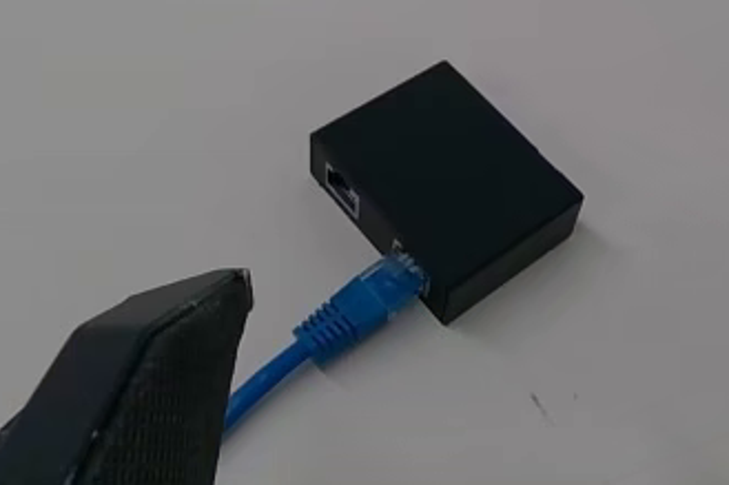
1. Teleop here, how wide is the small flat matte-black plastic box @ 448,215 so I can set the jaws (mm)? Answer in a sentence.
For the small flat matte-black plastic box @ 448,215, the width is 53 millimetres.
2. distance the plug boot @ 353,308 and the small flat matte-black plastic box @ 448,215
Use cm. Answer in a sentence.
The real-world distance between the plug boot @ 353,308 and the small flat matte-black plastic box @ 448,215 is approximately 2.9 centimetres.
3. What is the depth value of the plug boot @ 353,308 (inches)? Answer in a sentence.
The camera is separated from the plug boot @ 353,308 by 7.3 inches.
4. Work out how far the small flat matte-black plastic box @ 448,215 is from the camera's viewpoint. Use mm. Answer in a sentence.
The camera is separated from the small flat matte-black plastic box @ 448,215 by 194 millimetres.
